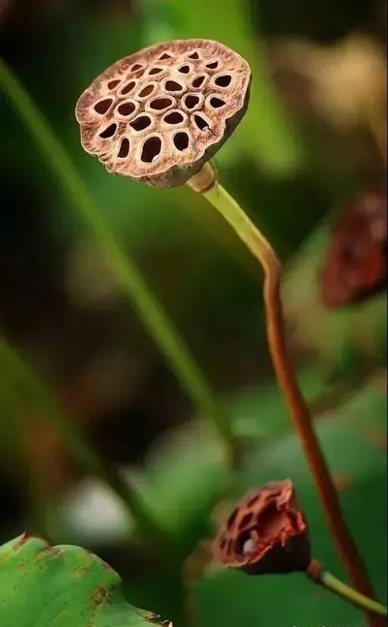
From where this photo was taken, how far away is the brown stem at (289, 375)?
79.9 cm.
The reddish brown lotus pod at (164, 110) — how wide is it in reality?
8.8 cm.
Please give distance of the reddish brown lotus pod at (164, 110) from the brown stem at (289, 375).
20.2 cm.
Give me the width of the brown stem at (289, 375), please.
1.0 cm.
